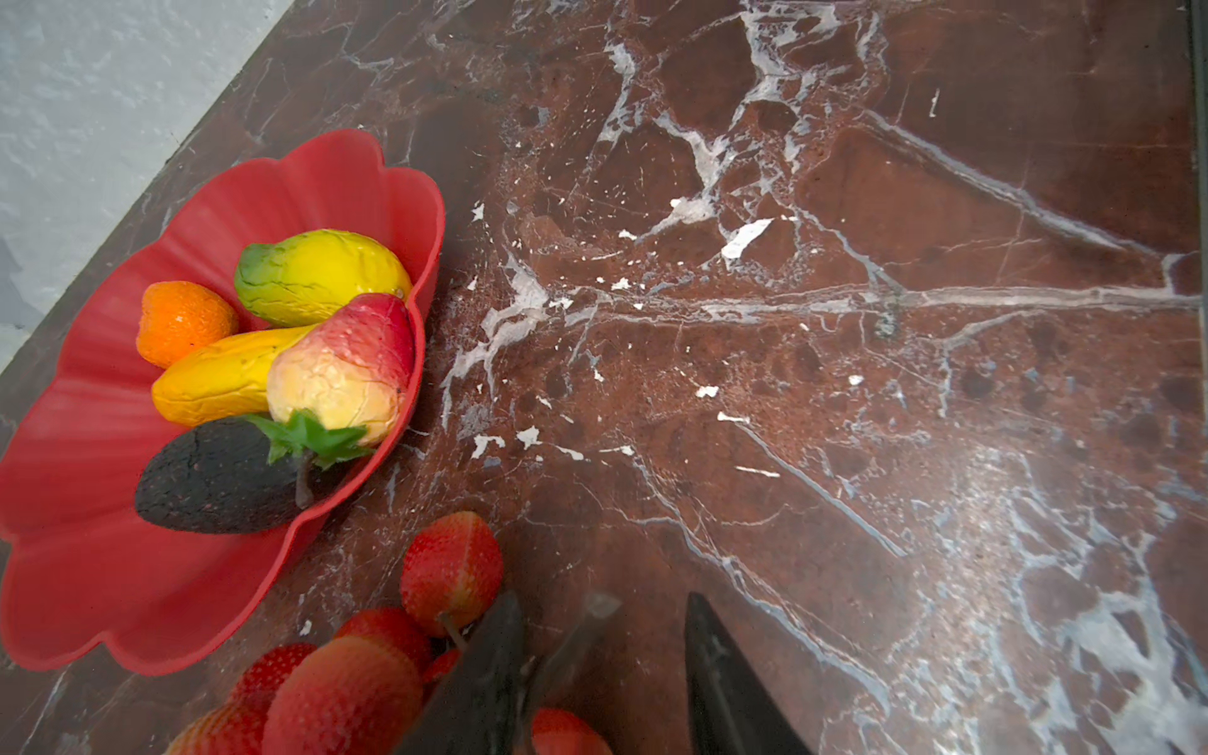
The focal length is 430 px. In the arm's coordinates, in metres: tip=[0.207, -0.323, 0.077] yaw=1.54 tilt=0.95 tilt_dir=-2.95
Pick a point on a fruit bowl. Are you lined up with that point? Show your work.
Fruit bowl: pixel (128, 586)
Going straight down, the gripper lands at: (655, 611)
Error right in the picture ≈ -0.224 m
Error up in the picture ≈ 0.009 m
Picture right, in the arm's axes = (cos(yaw), sin(yaw)) = (cos(1.54), sin(1.54)) = (0.031, 1.000)
Picture up, in the arm's axes = (-sin(yaw), cos(yaw)) = (-1.000, 0.031)
Move = error right * picture right + error up * picture up = -0.224 * (0.031, 1.000) + 0.009 * (-1.000, 0.031) = (-0.016, -0.224) m
Goal = tip + move = (0.207, -0.323) + (-0.016, -0.224) = (0.191, -0.547) m
Distance to move = sqrt((-0.016)^2 + (-0.224)^2) = 0.225 m
Lined up (within 0.02 m)? 0.225 >= 0.02, so no
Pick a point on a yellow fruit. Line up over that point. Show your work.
Yellow fruit: pixel (304, 276)
Going straight down, the gripper lands at: (655, 611)
Error right in the picture ≈ -0.153 m
Error up in the picture ≈ 0.135 m
Picture right, in the arm's axes = (cos(yaw), sin(yaw)) = (cos(1.54), sin(1.54)) = (0.031, 1.000)
Picture up, in the arm's axes = (-sin(yaw), cos(yaw)) = (-1.000, 0.031)
Move = error right * picture right + error up * picture up = -0.153 * (0.031, 1.000) + 0.135 * (-1.000, 0.031) = (-0.140, -0.149) m
Goal = tip + move = (0.207, -0.323) + (-0.140, -0.149) = (0.067, -0.472) m
Distance to move = sqrt((-0.140)^2 + (-0.149)^2) = 0.204 m
Lined up already (within 0.02 m)? 0.204 >= 0.02, so no
